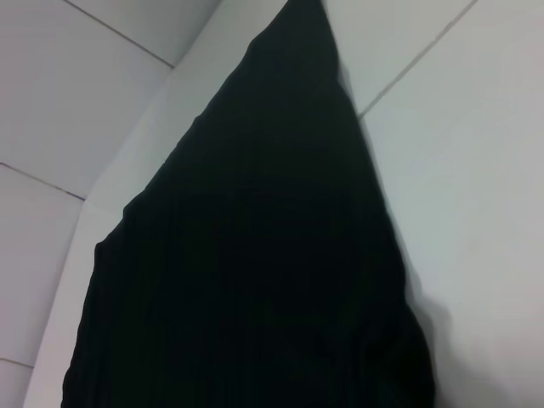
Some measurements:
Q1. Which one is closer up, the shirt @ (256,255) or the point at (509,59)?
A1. The shirt @ (256,255) and the point at (509,59) differ in depth, and the closer of them is the point at (509,59).

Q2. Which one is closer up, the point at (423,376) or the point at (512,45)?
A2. The point at (423,376) and the point at (512,45) differ in depth, and the closer of them is the point at (423,376).

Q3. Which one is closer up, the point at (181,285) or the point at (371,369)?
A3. The point at (181,285) and the point at (371,369) differ in depth, and the closer of them is the point at (371,369).

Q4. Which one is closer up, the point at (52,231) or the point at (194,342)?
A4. The point at (52,231) and the point at (194,342) differ in depth, and the closer of them is the point at (194,342).

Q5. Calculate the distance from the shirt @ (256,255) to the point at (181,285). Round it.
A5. A straight line from the shirt @ (256,255) to the point at (181,285) would be 12 cm long.

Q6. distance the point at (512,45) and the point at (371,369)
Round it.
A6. Straight-line distance, the point at (512,45) to the point at (371,369): 17 cm.

